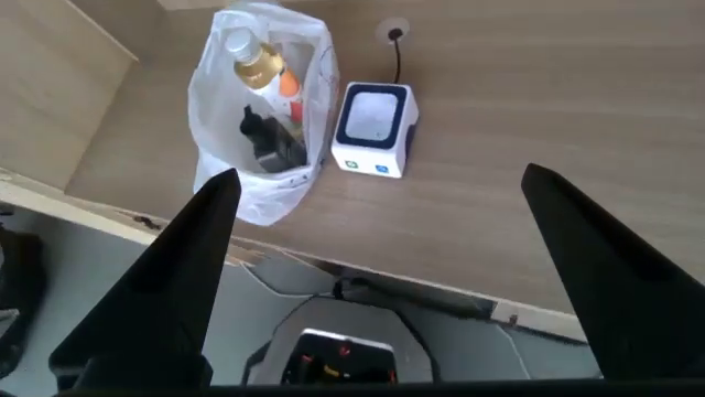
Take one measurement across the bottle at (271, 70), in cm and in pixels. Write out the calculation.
Actual size: about 5.8 cm
Opposite edges: (252, 90), (283, 59)
Size in pixels = sqrt((283 - 252)^2 + (90 - 59)^2) = 44 px
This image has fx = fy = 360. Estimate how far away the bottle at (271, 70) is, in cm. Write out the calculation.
Depth = focal length * actual size / size in pixels = 360 * 5.8 / 44 = 47.5 cm
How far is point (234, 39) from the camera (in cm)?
44.0
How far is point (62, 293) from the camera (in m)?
1.507
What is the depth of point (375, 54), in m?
0.602
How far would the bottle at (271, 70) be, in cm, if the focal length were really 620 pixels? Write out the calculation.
Depth = focal length * actual size / size in pixels = 620 * 5.8 / 44 = 81.7 cm
